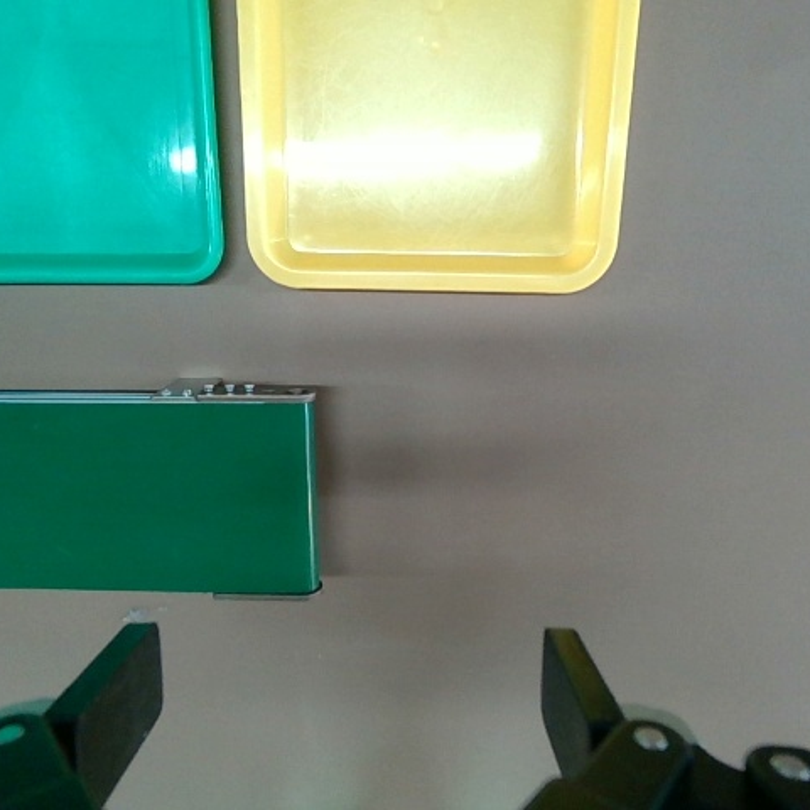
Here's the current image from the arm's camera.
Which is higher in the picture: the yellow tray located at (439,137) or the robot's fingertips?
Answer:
The yellow tray located at (439,137).
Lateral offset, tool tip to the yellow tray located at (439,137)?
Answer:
Right 42 mm.
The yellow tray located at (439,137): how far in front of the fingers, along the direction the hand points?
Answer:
337 mm.
